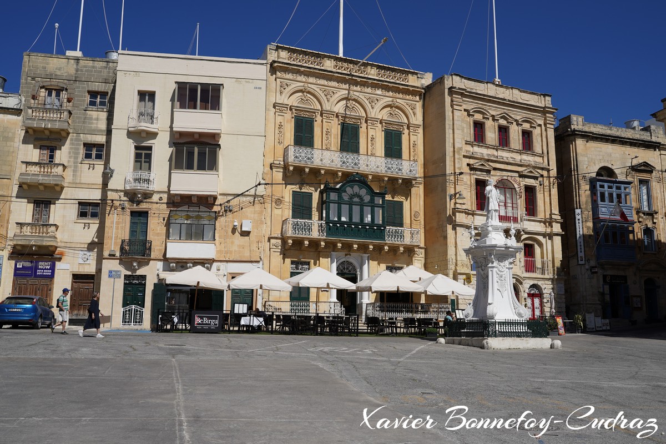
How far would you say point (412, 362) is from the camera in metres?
13.8

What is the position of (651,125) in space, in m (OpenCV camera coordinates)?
(21.95, -6.68, 40.59)

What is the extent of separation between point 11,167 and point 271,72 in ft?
45.5

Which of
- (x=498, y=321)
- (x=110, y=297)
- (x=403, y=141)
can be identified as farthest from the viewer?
(x=403, y=141)

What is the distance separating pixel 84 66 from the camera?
30734 mm

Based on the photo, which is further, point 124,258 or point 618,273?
point 618,273

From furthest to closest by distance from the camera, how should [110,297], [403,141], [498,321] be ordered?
[403,141] > [110,297] > [498,321]

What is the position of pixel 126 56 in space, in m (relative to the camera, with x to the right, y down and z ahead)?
(-10.55, -8.45, 30.12)

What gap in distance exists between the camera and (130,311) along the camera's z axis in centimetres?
2775

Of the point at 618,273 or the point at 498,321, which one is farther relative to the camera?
the point at 618,273

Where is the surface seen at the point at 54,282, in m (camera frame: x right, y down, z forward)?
(-13.48, 2.91, 28.45)

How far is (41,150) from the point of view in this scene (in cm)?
2967

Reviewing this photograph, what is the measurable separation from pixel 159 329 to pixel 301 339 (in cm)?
627

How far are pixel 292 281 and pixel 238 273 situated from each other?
16.3 ft

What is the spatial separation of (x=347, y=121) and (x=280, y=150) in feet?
14.4

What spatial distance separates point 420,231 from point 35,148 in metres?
20.7

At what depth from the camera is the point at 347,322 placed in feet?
79.3

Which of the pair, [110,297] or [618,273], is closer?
[110,297]

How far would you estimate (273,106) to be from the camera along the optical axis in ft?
103

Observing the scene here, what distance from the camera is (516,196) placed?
34625 mm

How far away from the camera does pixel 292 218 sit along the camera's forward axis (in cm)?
3058

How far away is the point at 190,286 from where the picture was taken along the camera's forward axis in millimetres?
29031

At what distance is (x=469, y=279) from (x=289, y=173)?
36.7 ft
